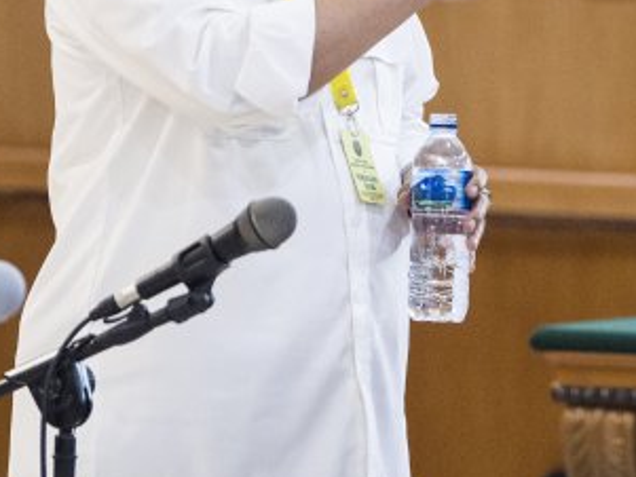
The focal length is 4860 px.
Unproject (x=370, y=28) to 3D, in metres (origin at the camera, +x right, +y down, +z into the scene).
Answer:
(0.06, -0.23, 5.22)

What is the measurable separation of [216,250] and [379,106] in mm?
1465

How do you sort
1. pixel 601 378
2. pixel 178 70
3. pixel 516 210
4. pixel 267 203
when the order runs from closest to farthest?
pixel 267 203
pixel 178 70
pixel 601 378
pixel 516 210

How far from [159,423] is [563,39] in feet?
19.9

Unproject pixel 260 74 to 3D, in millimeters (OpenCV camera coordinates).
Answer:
(-60, -172, 5114)

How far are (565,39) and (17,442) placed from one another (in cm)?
593

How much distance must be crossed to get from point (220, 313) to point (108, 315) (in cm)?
92

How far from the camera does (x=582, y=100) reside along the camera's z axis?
37.0ft

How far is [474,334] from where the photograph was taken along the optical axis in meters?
11.3

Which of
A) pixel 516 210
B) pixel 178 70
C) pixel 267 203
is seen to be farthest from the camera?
pixel 516 210

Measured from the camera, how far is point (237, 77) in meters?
5.13

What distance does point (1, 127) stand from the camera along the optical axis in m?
11.9

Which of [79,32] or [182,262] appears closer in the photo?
[182,262]

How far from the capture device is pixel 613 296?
36.8 ft

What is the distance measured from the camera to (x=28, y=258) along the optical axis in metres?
11.8

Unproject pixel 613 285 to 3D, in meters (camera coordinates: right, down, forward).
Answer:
(0.68, 0.11, 11.21)

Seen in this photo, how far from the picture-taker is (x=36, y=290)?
5.43 m

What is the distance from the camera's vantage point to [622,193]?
11134 millimetres

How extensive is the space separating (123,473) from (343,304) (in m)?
0.32

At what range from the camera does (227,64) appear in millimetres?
5127

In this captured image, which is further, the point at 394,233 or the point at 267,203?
the point at 394,233

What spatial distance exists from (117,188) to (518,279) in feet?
19.5

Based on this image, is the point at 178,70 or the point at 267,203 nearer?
the point at 267,203
